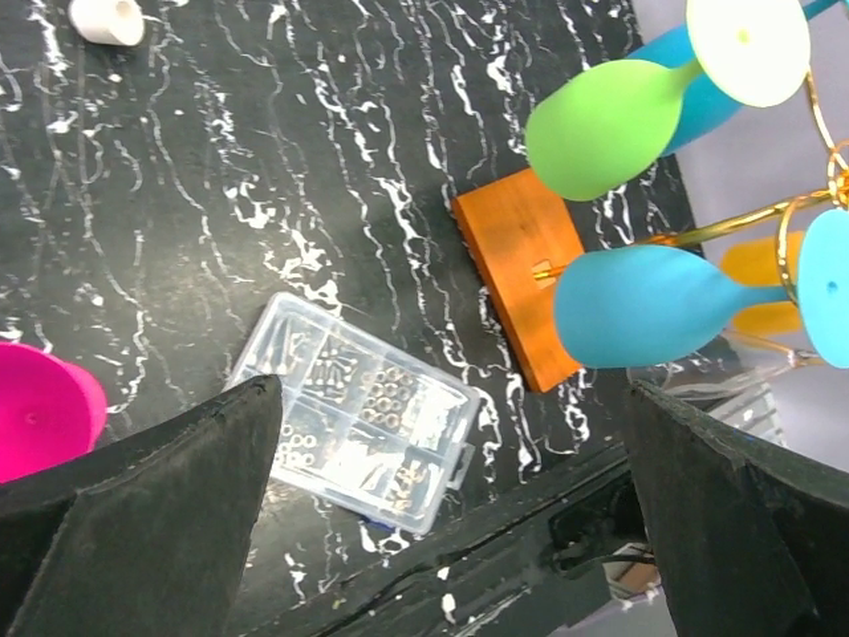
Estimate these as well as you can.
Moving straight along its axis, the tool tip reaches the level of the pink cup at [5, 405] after 3.7 inches.
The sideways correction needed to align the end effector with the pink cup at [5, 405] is 10.3 inches left.
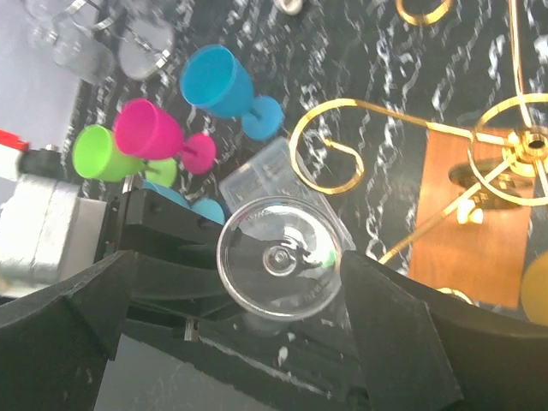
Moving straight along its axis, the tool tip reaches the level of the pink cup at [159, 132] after 13.4 inches.
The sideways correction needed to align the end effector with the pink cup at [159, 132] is 4.3 inches left.
